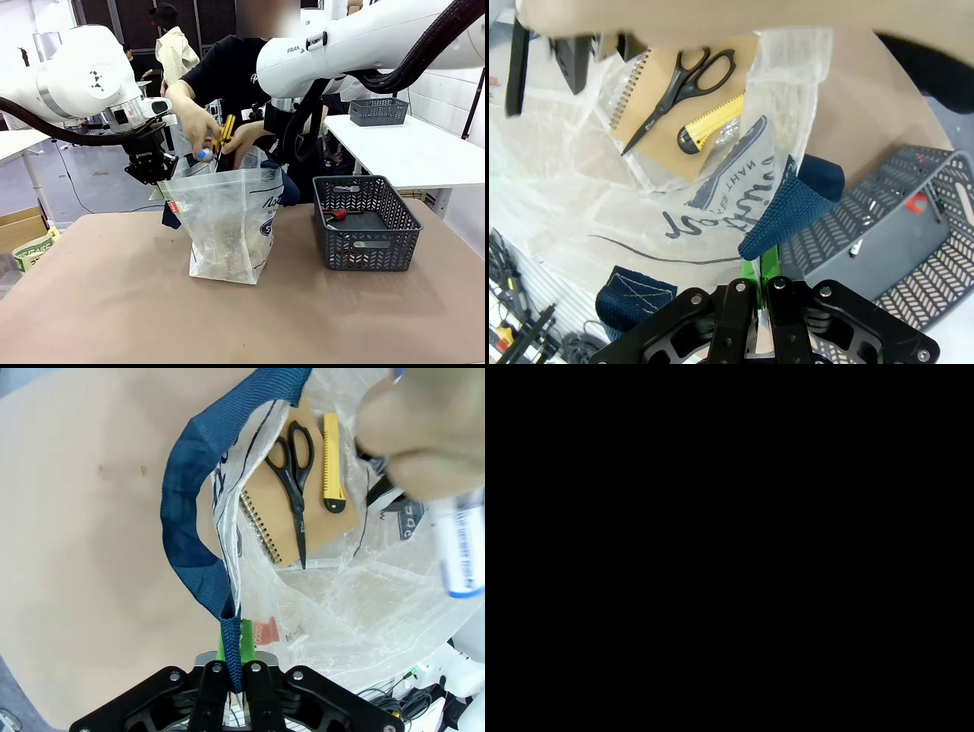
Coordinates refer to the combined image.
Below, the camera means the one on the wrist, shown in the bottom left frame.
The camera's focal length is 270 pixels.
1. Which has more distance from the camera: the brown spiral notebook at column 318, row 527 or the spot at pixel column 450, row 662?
the spot at pixel column 450, row 662
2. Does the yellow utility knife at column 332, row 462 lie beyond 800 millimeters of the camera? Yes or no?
no
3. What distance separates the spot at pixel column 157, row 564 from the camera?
approximately 36 centimeters
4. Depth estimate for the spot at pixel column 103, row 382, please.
approximately 29 centimeters
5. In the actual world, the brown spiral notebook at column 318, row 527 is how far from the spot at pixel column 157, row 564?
approximately 23 centimeters
